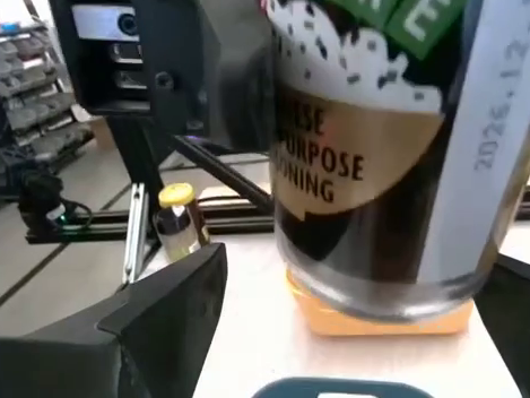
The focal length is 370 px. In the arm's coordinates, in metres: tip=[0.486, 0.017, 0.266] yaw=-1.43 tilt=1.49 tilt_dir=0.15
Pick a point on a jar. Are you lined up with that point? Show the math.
Jar: pixel (402, 149)
Spot straight below the gripper: below the picture
Offset right in the picture ≈ 0.009 m
Offset up in the picture ≈ -0.036 m, ignoring height (the point only appears above the landing spot because of the viewpoint)
Picture right, in the arm's axes = (cos(yaw), sin(yaw)) = (cos(-1.43), sin(-1.43)) = (0.140, -0.990)
Picture up, in the arm's axes = (-sin(yaw), cos(yaw)) = (0.990, 0.140)
Move = offset right * picture right + offset up * picture up = 0.009 * (0.140, -0.990) + (-0.036) * (0.990, 0.140) = (-0.034, -0.014) m
Target = tip + move = (0.486, 0.017) + (-0.034, -0.014) = (0.452, 0.003) m
Distance to move = sqrt((-0.034)^2 + (-0.014)^2) = 0.037 m
Lined up (within 0.02 m)? 0.037 >= 0.02, so no
